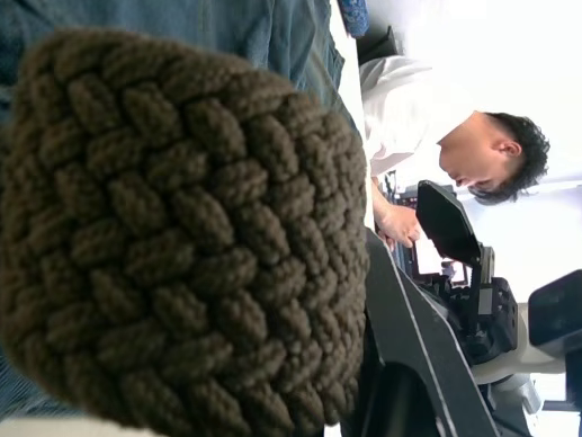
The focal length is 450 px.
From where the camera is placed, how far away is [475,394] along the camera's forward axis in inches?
2.43

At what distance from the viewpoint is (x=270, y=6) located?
0.329 metres

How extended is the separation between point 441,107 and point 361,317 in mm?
1059

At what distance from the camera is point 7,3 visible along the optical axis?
0.468 feet

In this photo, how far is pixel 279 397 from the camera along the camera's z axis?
53 millimetres

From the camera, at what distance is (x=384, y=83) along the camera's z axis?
3.015 ft

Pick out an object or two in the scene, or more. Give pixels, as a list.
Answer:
- braided belt [181, 231]

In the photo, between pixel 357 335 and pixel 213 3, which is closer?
pixel 357 335

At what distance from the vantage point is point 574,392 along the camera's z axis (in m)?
0.251

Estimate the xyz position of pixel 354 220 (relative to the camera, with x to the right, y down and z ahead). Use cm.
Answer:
(0.9, 0.0, 6.1)

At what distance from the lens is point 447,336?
6.8 centimetres

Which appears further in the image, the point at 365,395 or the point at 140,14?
the point at 140,14

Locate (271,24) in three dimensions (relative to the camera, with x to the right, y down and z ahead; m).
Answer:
(-0.014, -0.148, 0.336)

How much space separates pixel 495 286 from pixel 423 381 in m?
0.241

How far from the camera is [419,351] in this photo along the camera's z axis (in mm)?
62

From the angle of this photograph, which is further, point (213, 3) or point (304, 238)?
point (213, 3)

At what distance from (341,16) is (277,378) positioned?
2.376 ft
